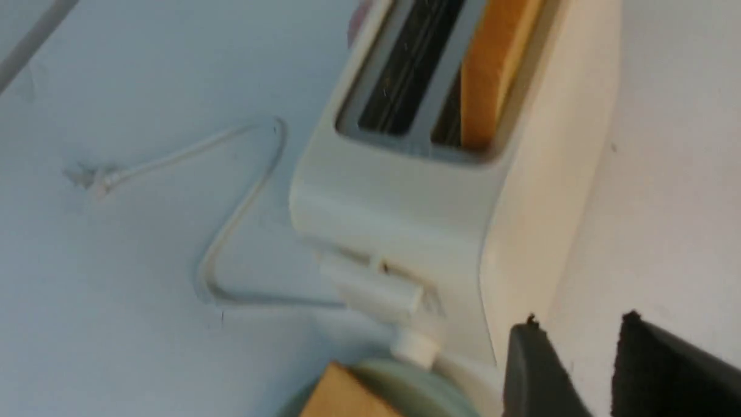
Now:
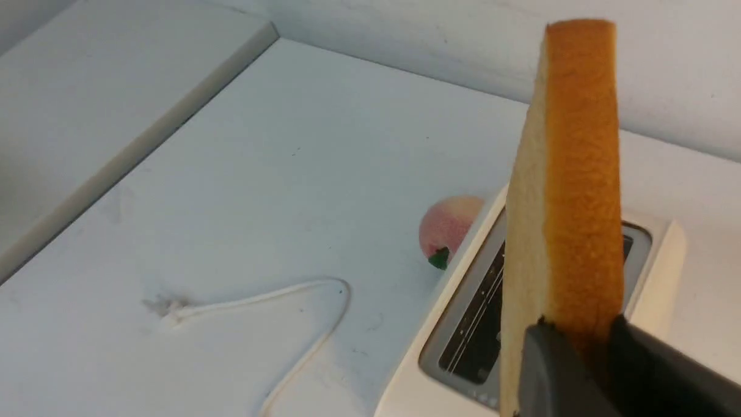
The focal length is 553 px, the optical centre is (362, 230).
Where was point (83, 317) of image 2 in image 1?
[6, 200]
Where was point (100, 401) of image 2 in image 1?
[33, 276]
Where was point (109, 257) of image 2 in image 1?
[26, 138]
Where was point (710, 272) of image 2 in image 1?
[658, 51]
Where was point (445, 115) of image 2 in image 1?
out of view
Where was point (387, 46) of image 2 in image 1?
out of view
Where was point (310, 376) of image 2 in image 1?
[249, 218]
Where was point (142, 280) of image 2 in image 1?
[63, 155]
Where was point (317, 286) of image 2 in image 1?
[250, 131]
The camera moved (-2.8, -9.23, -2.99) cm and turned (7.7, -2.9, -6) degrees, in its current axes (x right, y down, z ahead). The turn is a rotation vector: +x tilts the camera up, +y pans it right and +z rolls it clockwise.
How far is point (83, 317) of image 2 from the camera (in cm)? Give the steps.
Match in image 1: (6, 200)
Lens distortion: small
Corrected for the turn = (6, 200) rotated by (-7.7, 2.9, 6) degrees = (46, 240)
Shift in y = 240 − 317 = -77 px
Pixels from centre = 240 − 230 = 10 px
Depth = (focal length × move down − pixels from centre × move ahead) / shift = (553 × (-9.23) − 10 × (-2.99)) / (-77) = (-5104.19 − (-29.9)) / (-77) = -5074.29 / (-77) = 65.9 cm
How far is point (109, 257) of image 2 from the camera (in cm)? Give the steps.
Match in image 1: (26, 138)
Lens distortion: small
Corrected for the turn = (26, 138) rotated by (-7.7, 2.9, 6) degrees = (75, 183)
Shift in y = 183 − 257 = -74 px
Pixels from centre = 183 − 230 = -47 px
Depth = (focal length × move down − pixels from centre × move ahead) / shift = (553 × (-9.23) − (-47) × (-2.99)) / (-74) = (-5104.19 − 140.53) / (-74) = -5244.72 / (-74) = 70.9 cm
